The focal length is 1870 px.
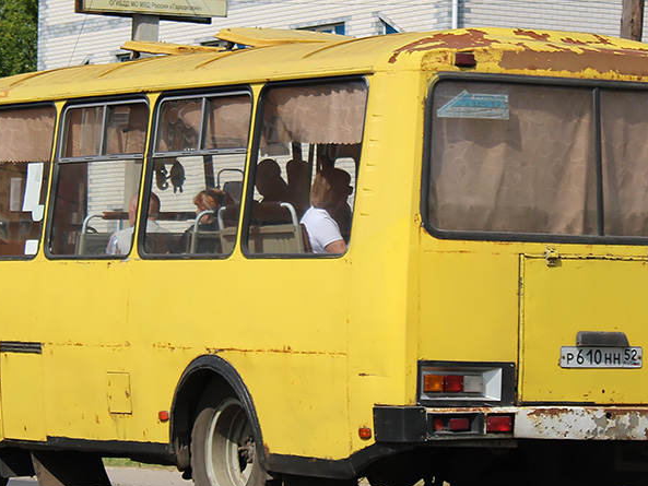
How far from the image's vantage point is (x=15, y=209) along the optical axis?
43.3 ft

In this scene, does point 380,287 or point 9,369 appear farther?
point 9,369

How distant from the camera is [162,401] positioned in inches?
453

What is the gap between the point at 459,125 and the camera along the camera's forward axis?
10.1 metres

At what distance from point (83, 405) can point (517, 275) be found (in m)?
3.53

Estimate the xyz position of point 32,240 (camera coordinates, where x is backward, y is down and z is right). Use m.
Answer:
(-12.89, -0.01, -2.01)

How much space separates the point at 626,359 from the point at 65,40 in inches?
1108

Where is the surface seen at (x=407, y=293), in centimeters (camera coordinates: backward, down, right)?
(-976, 26, 43)

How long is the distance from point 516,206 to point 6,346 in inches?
174

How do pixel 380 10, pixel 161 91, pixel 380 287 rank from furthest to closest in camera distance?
pixel 380 10 → pixel 161 91 → pixel 380 287

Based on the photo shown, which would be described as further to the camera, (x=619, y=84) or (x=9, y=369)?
(x=9, y=369)

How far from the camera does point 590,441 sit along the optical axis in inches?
400

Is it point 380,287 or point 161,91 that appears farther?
point 161,91

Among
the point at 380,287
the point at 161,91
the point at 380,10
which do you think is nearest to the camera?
the point at 380,287

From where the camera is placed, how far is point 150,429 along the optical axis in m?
11.6

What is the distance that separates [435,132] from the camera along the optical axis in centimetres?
1004

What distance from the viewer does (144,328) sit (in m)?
11.7

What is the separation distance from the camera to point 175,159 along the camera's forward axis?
38.2 feet

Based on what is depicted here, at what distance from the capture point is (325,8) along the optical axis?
100 ft

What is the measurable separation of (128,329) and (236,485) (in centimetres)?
130

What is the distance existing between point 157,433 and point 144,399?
25 centimetres

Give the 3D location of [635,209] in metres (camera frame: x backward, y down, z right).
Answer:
(-10.48, -0.19, 1.74)

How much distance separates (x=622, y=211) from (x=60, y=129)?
13.8 feet
